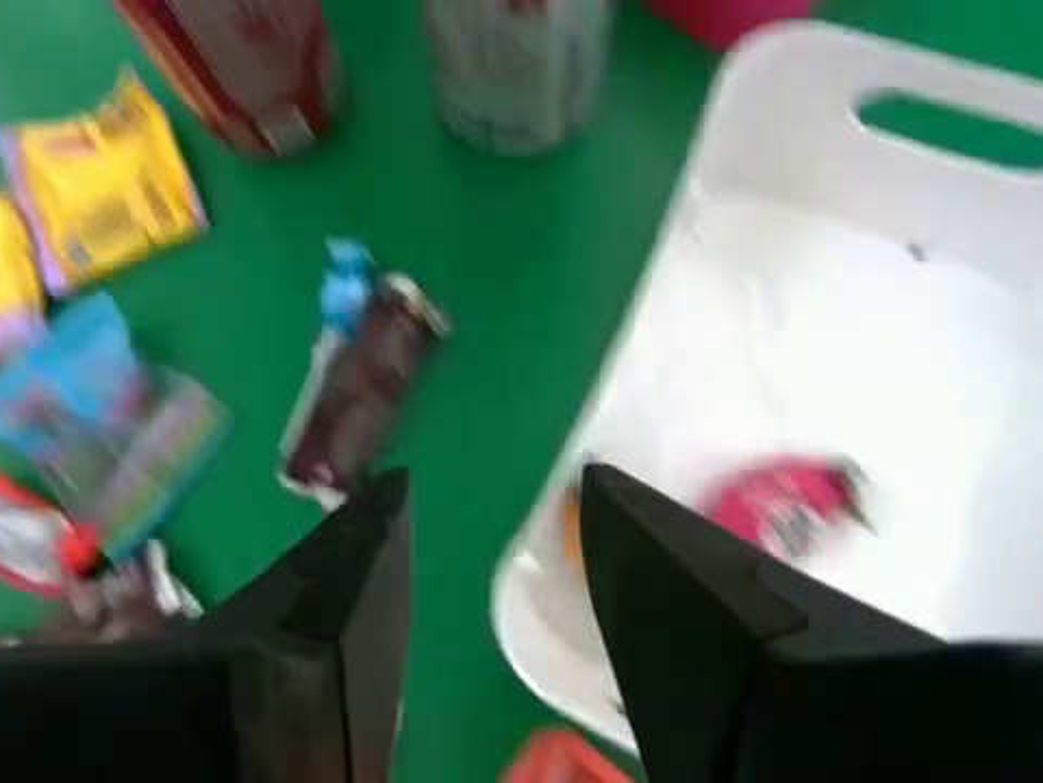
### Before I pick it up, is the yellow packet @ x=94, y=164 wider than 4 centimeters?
yes

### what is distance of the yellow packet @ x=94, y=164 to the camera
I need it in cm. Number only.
29.9

